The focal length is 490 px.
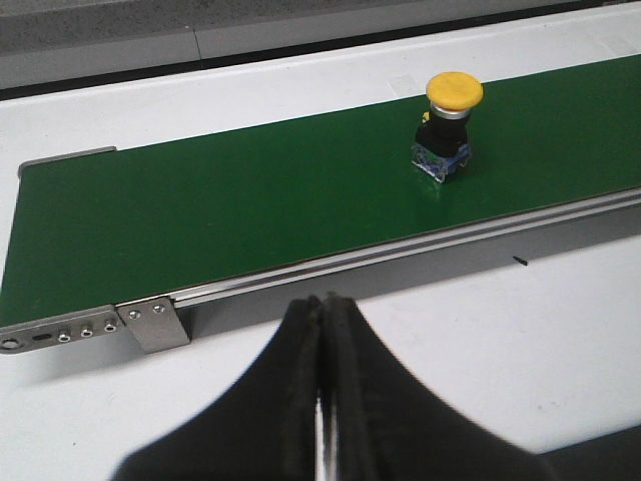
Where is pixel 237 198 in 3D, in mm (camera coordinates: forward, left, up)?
(375, 64, 15)

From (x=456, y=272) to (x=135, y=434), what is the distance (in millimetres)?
269

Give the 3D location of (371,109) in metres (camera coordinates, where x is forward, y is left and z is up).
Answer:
(0.437, -0.044, 0.097)

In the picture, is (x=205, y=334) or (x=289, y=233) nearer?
(x=289, y=233)

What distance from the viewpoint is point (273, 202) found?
0.371 meters

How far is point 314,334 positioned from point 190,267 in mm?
251

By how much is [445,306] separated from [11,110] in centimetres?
51.4

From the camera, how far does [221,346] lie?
0.375 meters

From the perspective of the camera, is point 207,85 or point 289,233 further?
point 207,85

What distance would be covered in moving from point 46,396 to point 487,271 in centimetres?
34.9

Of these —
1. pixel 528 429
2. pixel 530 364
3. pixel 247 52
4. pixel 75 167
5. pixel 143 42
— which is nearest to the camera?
pixel 528 429

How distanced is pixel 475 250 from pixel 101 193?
0.308m

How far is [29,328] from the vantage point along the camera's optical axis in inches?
12.16

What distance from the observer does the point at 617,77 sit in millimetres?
450

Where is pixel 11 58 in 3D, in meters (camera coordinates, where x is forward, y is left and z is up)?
(0.535, 0.335, 0.173)

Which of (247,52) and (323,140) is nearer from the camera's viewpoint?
(323,140)

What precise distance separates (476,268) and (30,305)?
13.02 inches

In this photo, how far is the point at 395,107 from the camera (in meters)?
0.438

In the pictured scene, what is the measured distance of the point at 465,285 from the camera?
0.402 metres

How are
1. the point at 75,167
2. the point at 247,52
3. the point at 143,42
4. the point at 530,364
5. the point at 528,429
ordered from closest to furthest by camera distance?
the point at 528,429 < the point at 530,364 < the point at 75,167 < the point at 143,42 < the point at 247,52

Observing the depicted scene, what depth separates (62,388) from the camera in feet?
1.170

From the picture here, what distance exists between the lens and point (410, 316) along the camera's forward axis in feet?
1.268

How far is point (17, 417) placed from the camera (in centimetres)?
34.4
